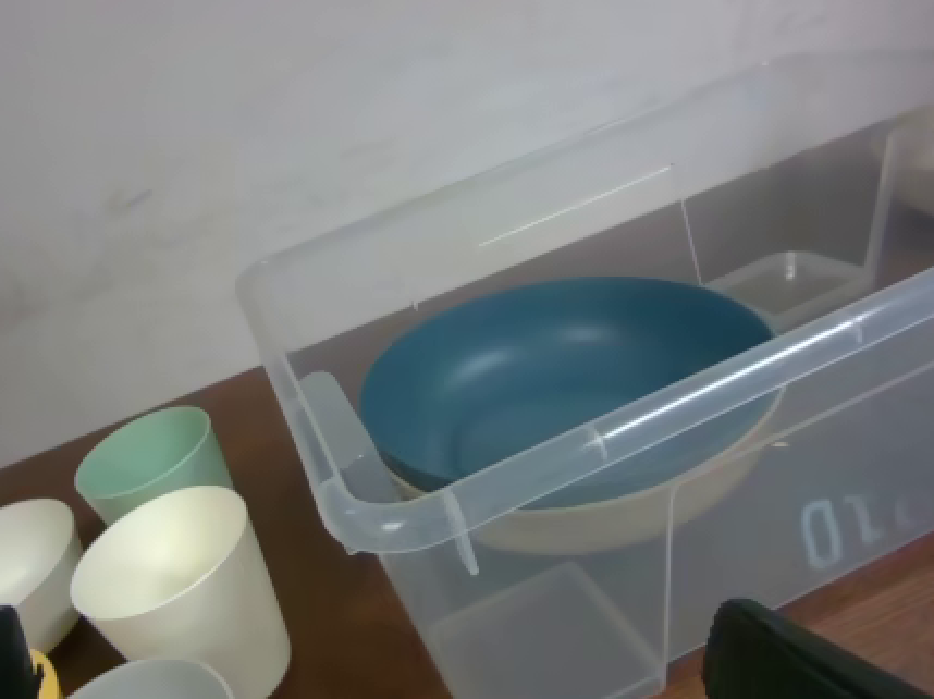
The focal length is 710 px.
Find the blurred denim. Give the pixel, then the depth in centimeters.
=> I don't see the blurred denim anywhere in the frame.
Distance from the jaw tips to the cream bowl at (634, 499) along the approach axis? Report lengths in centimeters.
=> approx. 10.5 cm
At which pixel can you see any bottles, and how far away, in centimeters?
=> I can't spot any bottles.
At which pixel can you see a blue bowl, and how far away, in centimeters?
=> (571, 371), 42.2 cm
